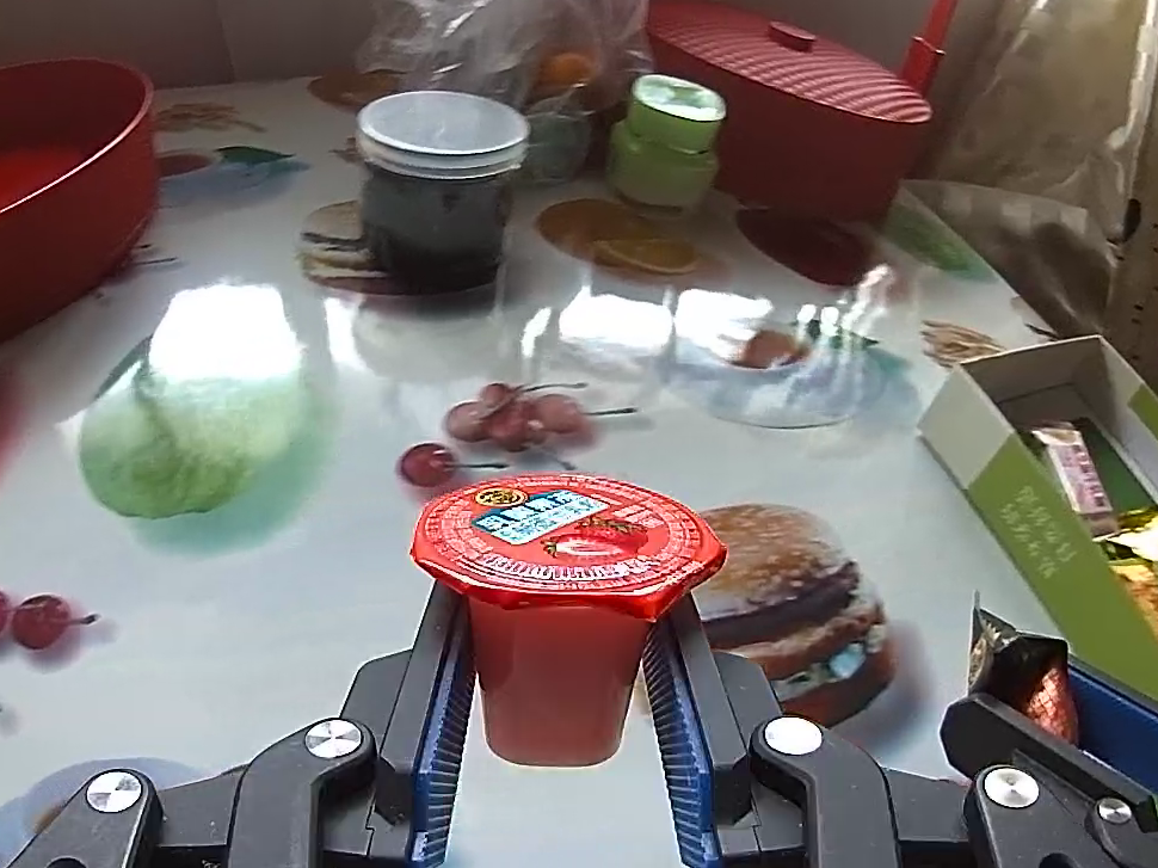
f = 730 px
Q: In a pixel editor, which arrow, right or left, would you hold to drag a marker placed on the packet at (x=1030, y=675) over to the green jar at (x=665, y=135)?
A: Left
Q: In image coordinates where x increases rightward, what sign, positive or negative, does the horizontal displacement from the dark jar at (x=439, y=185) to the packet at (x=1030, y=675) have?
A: Positive
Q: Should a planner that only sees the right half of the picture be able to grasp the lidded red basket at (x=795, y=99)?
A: Yes
